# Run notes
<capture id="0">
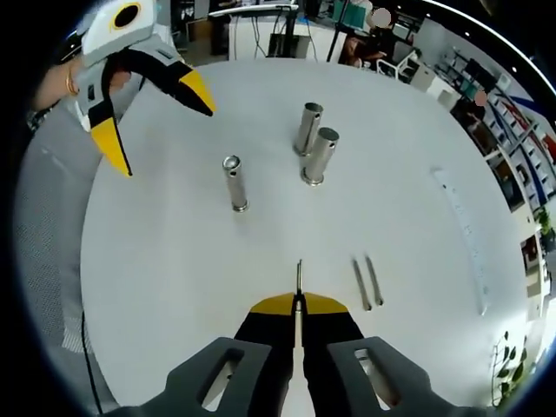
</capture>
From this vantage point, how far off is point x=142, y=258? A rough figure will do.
~140 mm.
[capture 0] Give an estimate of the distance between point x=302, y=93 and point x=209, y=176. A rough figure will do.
~242 mm.
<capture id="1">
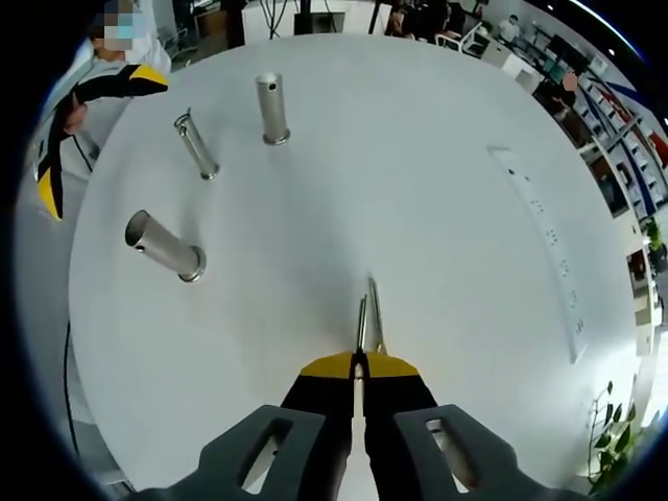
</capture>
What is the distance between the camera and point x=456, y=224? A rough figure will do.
~168 mm.
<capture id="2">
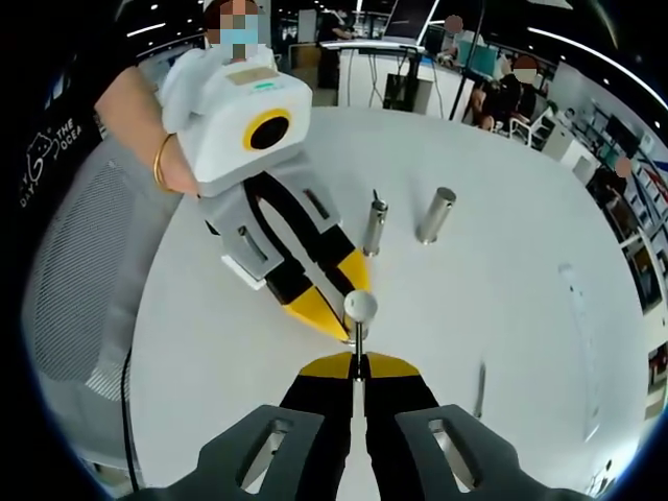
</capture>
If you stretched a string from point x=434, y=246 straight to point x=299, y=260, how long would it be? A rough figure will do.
~143 mm.
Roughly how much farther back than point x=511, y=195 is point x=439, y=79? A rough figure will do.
~1010 mm.
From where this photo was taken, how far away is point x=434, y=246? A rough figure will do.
~232 mm.
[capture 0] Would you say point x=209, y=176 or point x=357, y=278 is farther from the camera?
Point x=209, y=176.
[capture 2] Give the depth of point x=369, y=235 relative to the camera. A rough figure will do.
~198 mm.
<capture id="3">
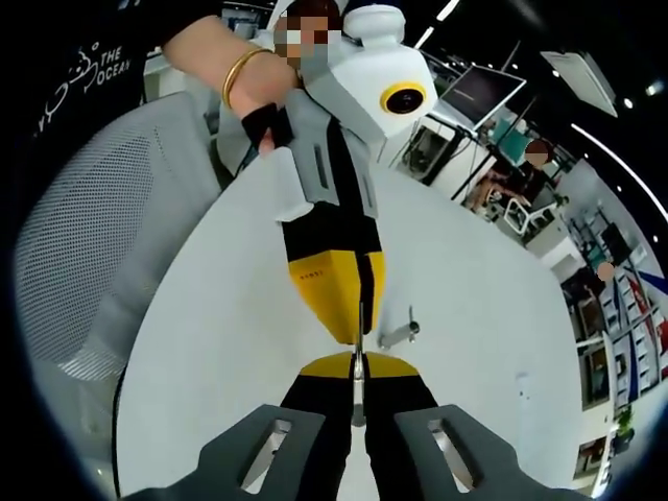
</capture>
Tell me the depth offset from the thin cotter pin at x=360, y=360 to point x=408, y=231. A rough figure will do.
~274 mm.
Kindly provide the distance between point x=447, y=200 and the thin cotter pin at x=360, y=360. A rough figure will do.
~532 mm.
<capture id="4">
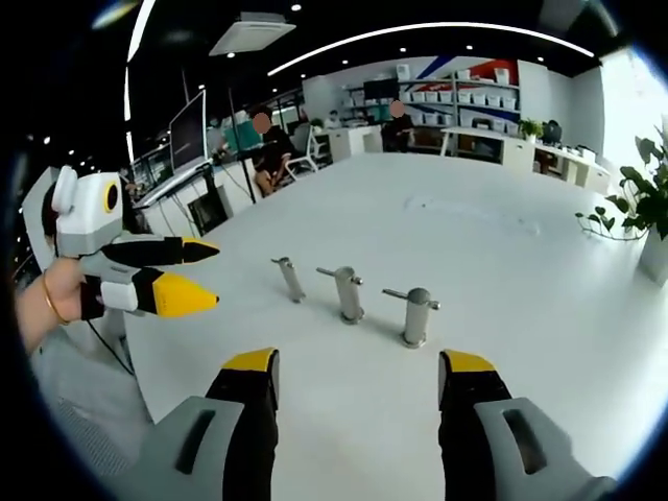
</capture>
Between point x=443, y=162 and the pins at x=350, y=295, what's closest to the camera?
The pins at x=350, y=295.
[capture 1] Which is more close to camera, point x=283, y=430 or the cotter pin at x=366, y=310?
Point x=283, y=430.
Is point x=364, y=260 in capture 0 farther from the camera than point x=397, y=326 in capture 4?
No.
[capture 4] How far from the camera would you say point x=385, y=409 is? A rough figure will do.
~153 mm.
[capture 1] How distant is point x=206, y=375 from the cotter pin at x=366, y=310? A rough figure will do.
~119 mm.
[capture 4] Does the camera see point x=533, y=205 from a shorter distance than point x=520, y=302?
No.
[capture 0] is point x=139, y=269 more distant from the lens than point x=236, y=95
No.
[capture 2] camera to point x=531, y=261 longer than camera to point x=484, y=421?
Yes.
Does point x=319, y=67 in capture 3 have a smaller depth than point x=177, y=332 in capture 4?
Yes.
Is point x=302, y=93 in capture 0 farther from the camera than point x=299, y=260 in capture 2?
Yes.
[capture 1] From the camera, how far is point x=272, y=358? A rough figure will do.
~121 mm.
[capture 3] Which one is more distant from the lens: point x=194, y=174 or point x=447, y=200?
Point x=447, y=200.
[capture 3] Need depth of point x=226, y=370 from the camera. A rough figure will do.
~167 mm.
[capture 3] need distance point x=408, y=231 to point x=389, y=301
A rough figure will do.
~151 mm.
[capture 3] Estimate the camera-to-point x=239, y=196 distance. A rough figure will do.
~291 mm.
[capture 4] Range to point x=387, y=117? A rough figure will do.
~3471 mm.
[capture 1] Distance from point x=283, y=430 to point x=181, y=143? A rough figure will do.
~267 mm.
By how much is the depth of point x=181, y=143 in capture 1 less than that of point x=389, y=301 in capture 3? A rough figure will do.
114 mm.
